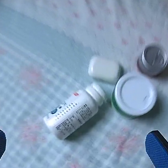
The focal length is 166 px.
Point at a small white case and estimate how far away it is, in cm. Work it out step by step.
Location: (103, 68)
Edge pixels: (101, 81), (108, 59)
Size in pixels = sqrt((108 - 101)^2 + (81 - 59)^2) = 23 px
Physical size ≈ 4.3 cm
Depth = focal length * physical size / size in pixels = 166 * 4.3 / 23 = 31.0 cm
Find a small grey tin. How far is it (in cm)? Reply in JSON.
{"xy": [152, 60], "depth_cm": 27.4}
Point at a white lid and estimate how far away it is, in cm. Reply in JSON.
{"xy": [134, 95], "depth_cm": 24.7}
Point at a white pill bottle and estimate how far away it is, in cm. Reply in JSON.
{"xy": [73, 114], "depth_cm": 25.4}
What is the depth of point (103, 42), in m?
0.327
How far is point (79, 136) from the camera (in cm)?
28.3
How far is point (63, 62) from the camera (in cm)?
32.2
